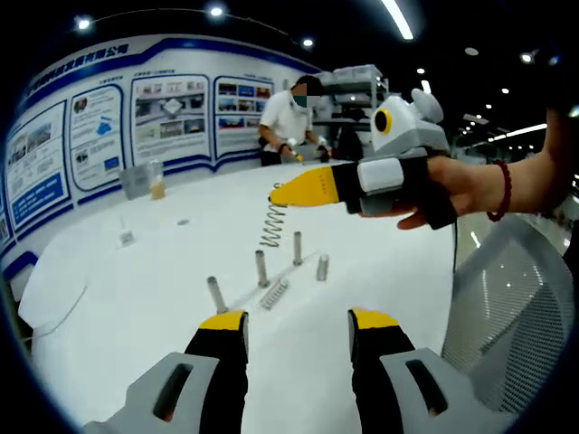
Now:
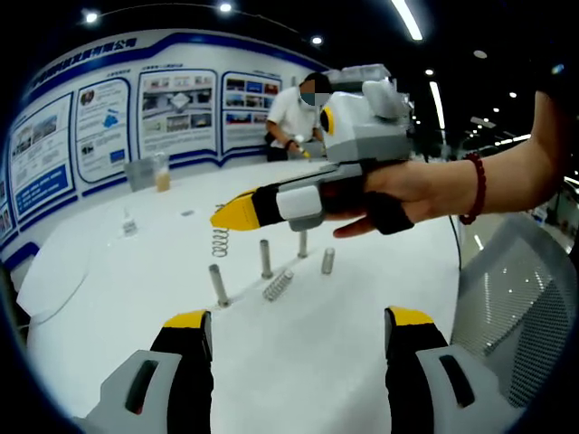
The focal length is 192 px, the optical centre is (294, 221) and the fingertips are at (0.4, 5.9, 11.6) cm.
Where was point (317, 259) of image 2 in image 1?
[312, 266]
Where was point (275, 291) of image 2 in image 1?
[272, 300]
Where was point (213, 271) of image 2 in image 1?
[210, 283]
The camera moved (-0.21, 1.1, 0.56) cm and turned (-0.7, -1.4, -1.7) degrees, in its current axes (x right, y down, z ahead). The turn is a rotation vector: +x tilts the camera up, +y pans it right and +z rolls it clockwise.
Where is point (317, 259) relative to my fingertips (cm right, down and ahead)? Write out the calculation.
Same point in image 1: (312, 266)
Lens distortion: small
With the camera's turn undone = (312, 266) rotated by (0.7, 1.4, 1.7) degrees = (315, 264)
Disparity in y = 264 - 259 = 5 px, too small to triangulate
Depth by eye ≈ 30.4 cm
Right of the camera ≈ 3.8 cm
Down from the camera ≈ 6.0 cm
From the fingertips = (right, down, depth) - fingertips = (3.8, 6.0, 30.4) - (0.4, 5.9, 11.6) = (3.4, 0.1, 18.8) cm
Between the fingers? no
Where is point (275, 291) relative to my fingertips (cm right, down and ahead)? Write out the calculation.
Same point in image 1: (272, 300)
Lens distortion: small
With the camera's turn undone = (272, 300) rotated by (0.7, 1.4, 1.7) degrees = (275, 296)
Disparity in y = 296 - 291 = 5 px, too small to triangulate
Depth by eye ≈ 23.0 cm
Right of the camera ≈ -2.4 cm
Down from the camera ≈ 8.8 cm
From the fingertips = (right, down, depth) - fingertips = (-2.4, 8.8, 23.0) - (0.4, 5.9, 11.6) = (-2.8, 2.9, 11.4) cm
Between the fingers? no
